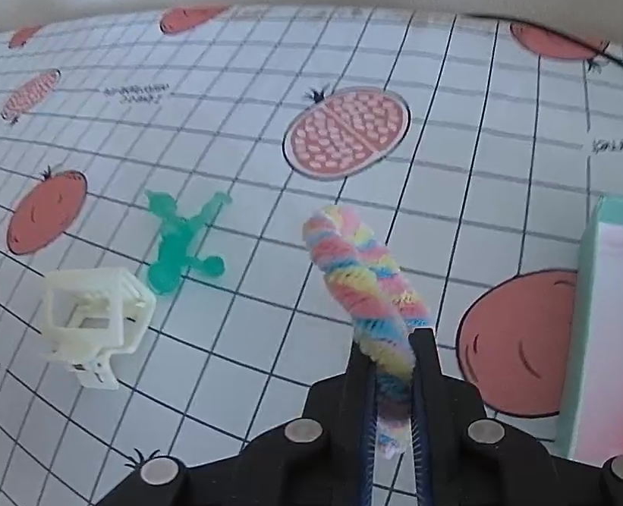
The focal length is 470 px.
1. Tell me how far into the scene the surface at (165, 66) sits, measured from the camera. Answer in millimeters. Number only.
291
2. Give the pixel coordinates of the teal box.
(586, 294)
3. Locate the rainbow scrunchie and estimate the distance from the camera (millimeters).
(362, 281), 113 millimetres
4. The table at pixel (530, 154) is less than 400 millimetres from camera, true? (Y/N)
Y
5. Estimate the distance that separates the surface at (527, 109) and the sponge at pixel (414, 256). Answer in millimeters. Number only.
not in view
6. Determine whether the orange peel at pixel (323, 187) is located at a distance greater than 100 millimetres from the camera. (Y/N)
no orange peel in view
